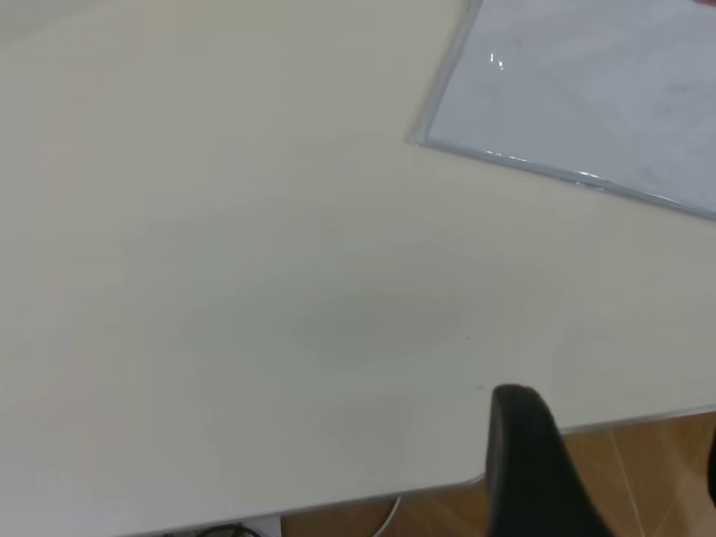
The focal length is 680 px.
The spot at (84, 284) has a depth from the camera of 53 centimetres.
In camera coordinates, the spot at (687, 347) has a depth of 49 centimetres.
The spot at (265, 388) and the spot at (283, 339) are 4 centimetres apart.
The spot at (130, 377) has a depth from the camera of 50 centimetres.
In the real scene, the spot at (84, 284) and the spot at (488, 131) are separated by 35 centimetres, point to point.
